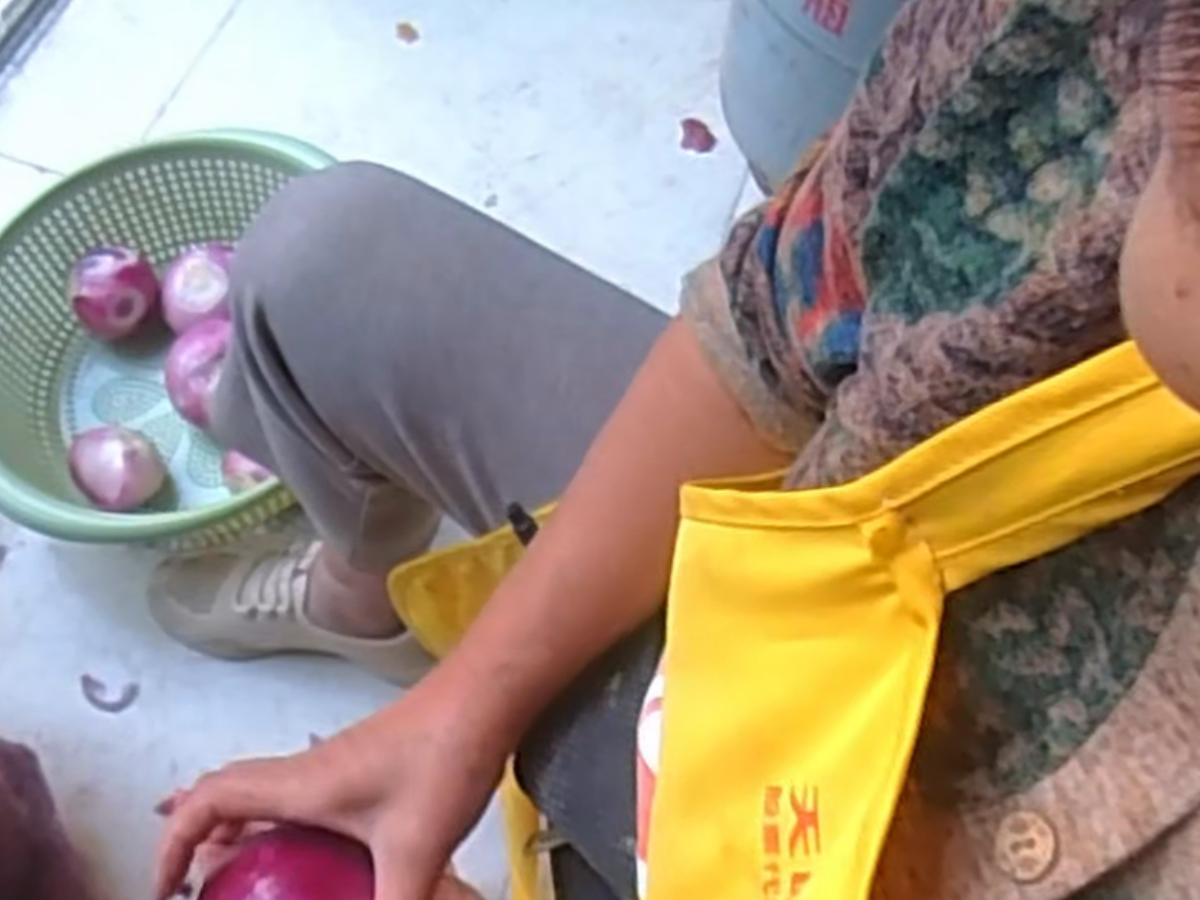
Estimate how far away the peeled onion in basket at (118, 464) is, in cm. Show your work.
Edges: (69, 469), (167, 469)
Real span ~ 8.3 cm
Apparent span = 167 - 69 = 98 px
Focal length ~ 1180 px
Distance = focal length * real span / apparent span = 1180 * 8.3 / 98 = 99.9 cm
